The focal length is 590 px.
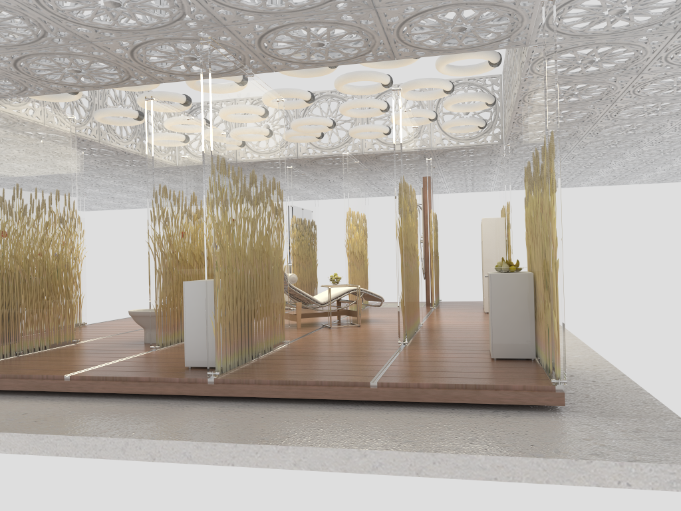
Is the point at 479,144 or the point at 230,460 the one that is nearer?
the point at 230,460

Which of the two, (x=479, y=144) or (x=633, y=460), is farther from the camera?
(x=479, y=144)

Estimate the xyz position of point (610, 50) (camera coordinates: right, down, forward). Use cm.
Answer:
(256, -194, 559)

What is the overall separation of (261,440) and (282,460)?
0.64 feet

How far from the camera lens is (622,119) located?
844 cm

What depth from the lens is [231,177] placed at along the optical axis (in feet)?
15.9

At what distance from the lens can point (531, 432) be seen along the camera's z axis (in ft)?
11.4

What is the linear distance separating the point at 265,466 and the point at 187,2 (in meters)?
3.29

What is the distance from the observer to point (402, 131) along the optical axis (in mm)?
5941

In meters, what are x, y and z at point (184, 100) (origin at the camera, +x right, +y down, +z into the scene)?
(-2.05, -2.04, 7.75)

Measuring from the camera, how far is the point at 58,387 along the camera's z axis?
4706 millimetres

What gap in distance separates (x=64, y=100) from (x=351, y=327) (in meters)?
4.70

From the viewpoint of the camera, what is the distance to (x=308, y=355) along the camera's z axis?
215 inches

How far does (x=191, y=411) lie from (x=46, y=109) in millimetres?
4025

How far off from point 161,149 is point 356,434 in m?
3.98

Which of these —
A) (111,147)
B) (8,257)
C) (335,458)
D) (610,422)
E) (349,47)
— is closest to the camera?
(335,458)

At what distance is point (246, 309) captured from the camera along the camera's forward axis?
5.08m

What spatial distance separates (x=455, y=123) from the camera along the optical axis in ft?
31.1

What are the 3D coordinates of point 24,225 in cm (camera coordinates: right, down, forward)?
(-319, -31, 597)

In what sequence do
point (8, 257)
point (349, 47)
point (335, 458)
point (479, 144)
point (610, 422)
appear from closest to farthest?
point (335, 458), point (610, 422), point (349, 47), point (8, 257), point (479, 144)

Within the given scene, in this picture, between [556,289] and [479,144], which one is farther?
[479,144]

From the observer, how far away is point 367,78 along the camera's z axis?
22.8 feet

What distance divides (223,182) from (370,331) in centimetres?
323
